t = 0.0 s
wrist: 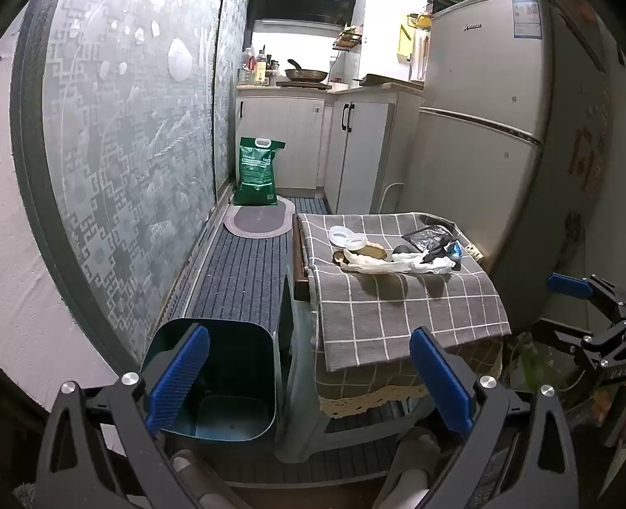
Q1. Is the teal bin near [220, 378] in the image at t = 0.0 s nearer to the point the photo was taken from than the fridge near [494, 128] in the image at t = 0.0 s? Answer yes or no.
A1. no

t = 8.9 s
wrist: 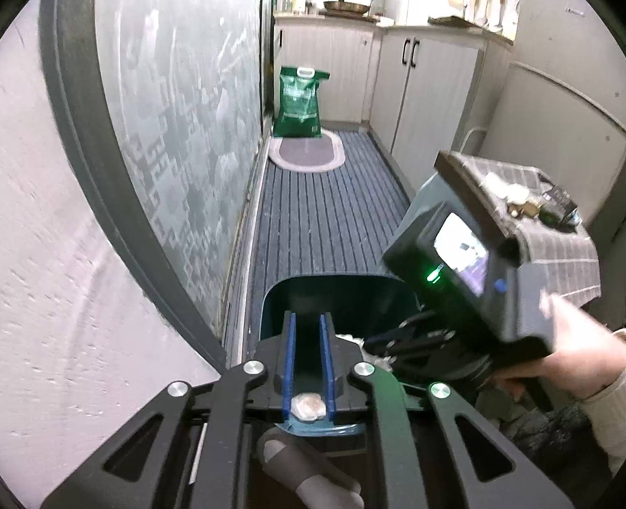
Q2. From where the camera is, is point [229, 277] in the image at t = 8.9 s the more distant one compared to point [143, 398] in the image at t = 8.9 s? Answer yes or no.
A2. yes

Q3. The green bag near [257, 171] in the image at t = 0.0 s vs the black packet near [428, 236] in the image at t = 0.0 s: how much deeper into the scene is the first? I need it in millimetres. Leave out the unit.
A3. 1088

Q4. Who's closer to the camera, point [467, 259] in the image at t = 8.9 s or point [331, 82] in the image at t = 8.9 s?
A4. point [467, 259] in the image at t = 8.9 s

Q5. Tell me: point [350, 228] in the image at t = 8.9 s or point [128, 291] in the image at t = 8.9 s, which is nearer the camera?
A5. point [128, 291] in the image at t = 8.9 s

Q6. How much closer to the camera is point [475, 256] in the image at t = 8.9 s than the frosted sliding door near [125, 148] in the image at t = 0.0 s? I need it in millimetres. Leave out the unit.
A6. 235

